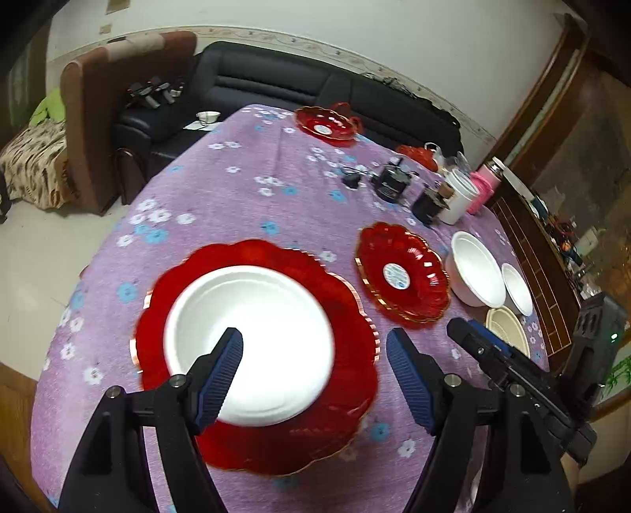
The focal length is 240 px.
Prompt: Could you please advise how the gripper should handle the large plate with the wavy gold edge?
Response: Grip it gently by the rim and keep it level so that the dish resting on it doesn't slide off.

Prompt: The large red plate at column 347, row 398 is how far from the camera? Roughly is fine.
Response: About 17cm

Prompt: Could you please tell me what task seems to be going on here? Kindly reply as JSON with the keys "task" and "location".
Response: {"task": "arranging or stacking dishes", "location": "table"}

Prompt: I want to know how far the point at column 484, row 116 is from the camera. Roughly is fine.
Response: About 126cm

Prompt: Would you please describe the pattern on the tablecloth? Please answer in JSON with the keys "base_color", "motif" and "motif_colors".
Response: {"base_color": "purple", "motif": "flowers", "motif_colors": ["white", "blue"]}

